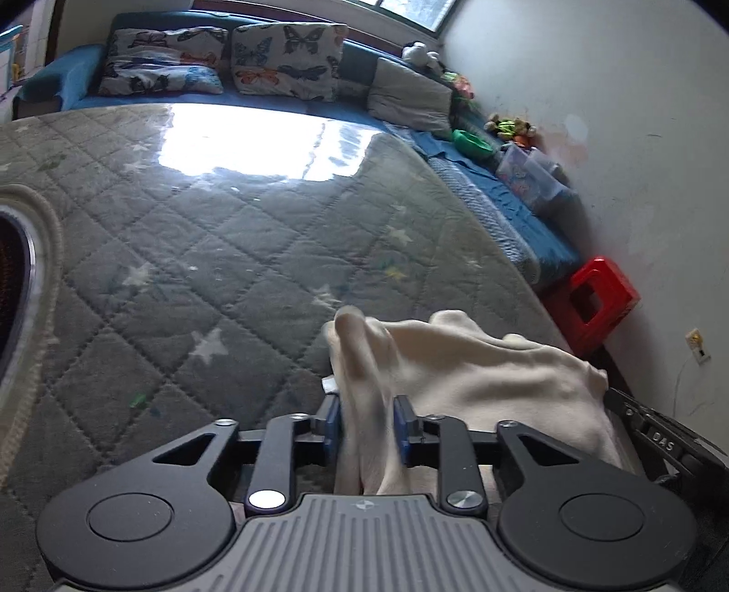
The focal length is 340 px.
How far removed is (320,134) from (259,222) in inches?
11.82

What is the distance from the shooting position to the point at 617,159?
1.342 meters

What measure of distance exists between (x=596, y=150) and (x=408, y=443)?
2150 mm

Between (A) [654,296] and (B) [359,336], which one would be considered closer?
(B) [359,336]

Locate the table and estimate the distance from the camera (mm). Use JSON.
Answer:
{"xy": [228, 255], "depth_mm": 242}

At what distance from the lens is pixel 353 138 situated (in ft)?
1.767

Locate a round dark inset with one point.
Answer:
[18,278]

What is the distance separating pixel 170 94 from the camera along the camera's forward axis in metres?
1.020

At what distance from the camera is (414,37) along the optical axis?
216.7 centimetres

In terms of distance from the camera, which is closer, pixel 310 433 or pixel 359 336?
pixel 310 433

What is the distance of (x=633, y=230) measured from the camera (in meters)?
1.357

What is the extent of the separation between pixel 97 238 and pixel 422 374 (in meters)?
0.261

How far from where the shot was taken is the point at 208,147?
0.334 meters

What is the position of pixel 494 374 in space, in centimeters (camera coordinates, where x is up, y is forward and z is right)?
(-3.6, 21.6, 8.7)

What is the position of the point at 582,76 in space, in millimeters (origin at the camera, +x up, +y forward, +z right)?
(1526, 1351, 1350)

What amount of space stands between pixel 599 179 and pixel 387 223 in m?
1.851

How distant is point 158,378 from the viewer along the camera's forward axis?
0.525ft

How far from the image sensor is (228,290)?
22.2cm

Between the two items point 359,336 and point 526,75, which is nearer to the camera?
point 359,336
